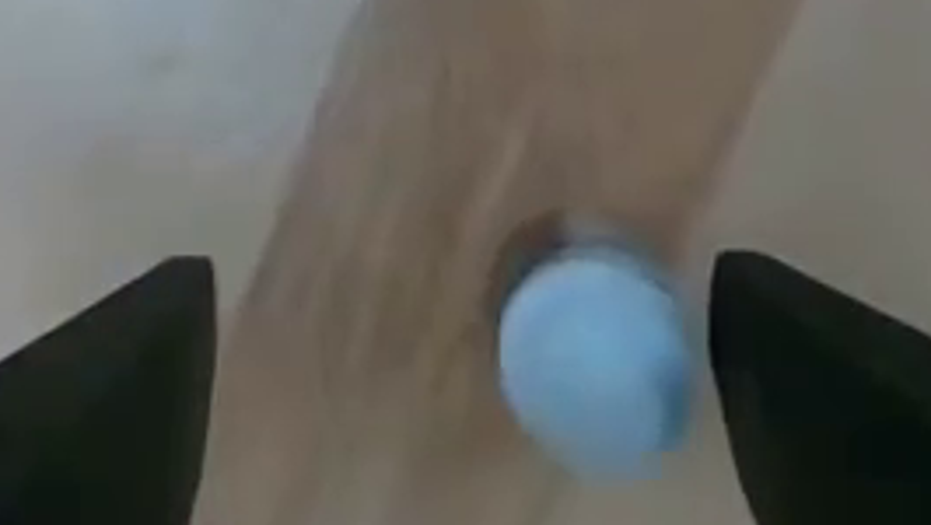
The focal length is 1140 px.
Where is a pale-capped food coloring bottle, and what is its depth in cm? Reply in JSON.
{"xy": [593, 358], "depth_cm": 10.8}
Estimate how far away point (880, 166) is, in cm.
12.7
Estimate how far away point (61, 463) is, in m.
0.068
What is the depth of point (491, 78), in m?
0.130
